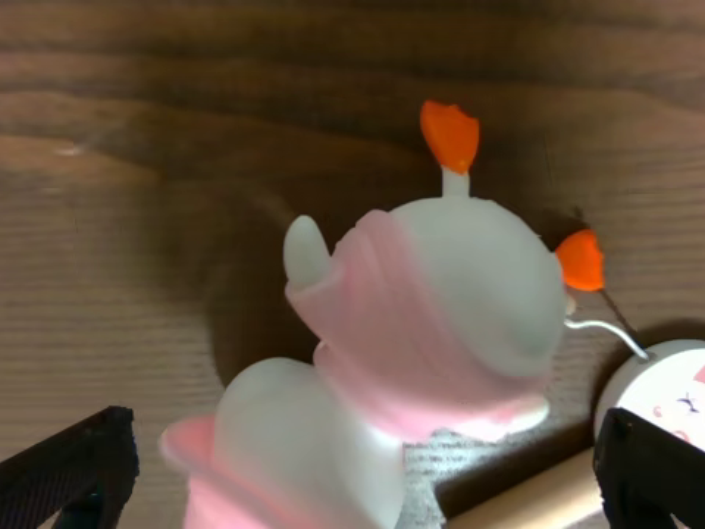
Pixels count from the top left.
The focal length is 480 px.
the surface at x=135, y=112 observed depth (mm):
130
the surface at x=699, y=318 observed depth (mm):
135
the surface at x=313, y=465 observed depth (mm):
106
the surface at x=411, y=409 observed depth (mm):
102
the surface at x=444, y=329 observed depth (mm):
97
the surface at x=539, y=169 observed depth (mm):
128
